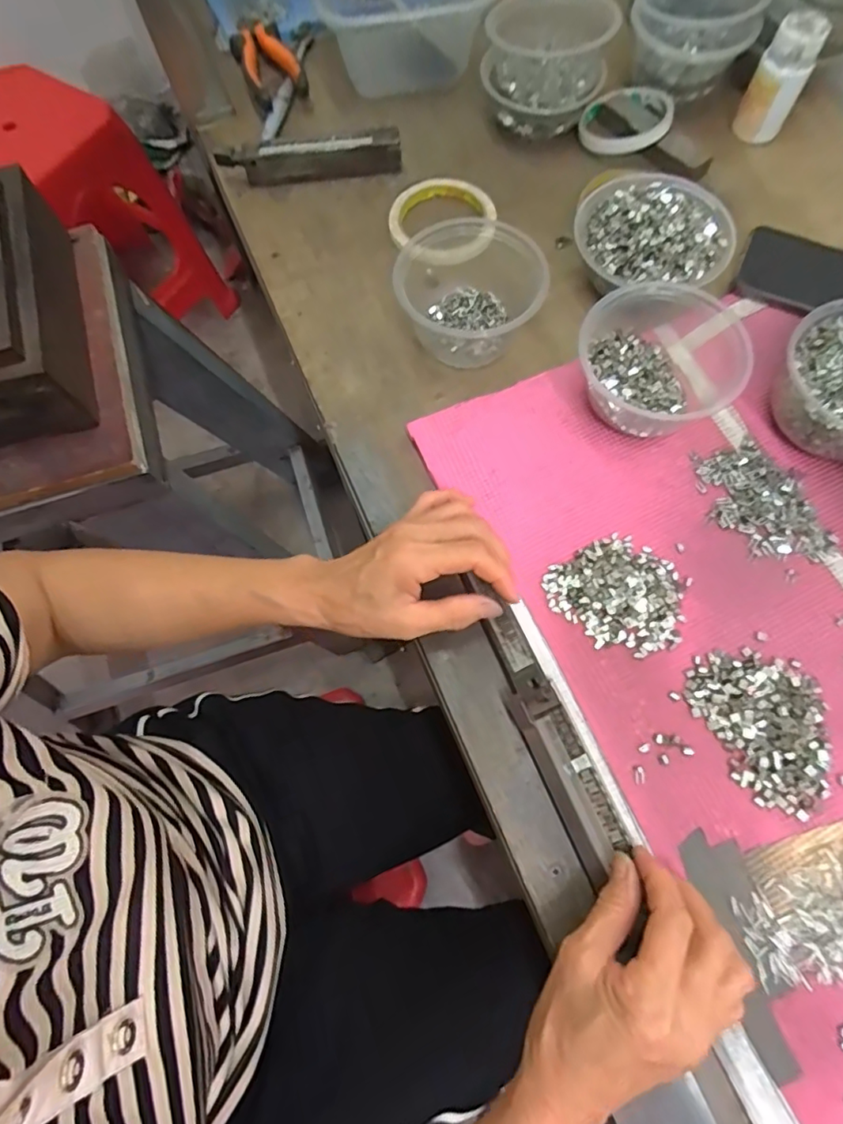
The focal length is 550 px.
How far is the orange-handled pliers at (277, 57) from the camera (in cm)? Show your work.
Edge pixels: (233, 35), (270, 112)
Actual size parallel to the image plane ~ 8.8 cm
Size in the image = sqrt((270 - 233)**2 + (112 - 35)**2) = 85 px
Distance from the camera = focal length * actual size / size in the image = 550 * 8.8 / 85 = 56.9 cm
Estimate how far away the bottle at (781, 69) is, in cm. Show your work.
Edge pixels: (813, 9), (746, 144)
Actual size parallel to the image plane ~ 13.8 cm
Size in the image = sqrt((813 - 746)**2 + (144 - 9)**2) = 151 px
Distance from the camera = focal length * actual size / size in the image = 550 * 13.8 / 151 = 50.3 cm
